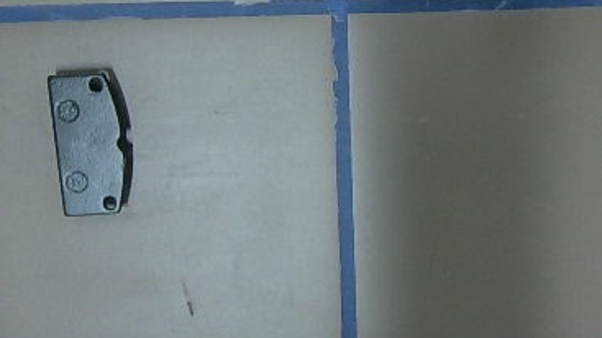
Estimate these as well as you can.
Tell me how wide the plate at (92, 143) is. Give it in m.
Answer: 0.043 metres
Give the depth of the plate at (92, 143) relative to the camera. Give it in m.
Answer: 0.469 metres
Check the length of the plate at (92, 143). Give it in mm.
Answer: 91 millimetres
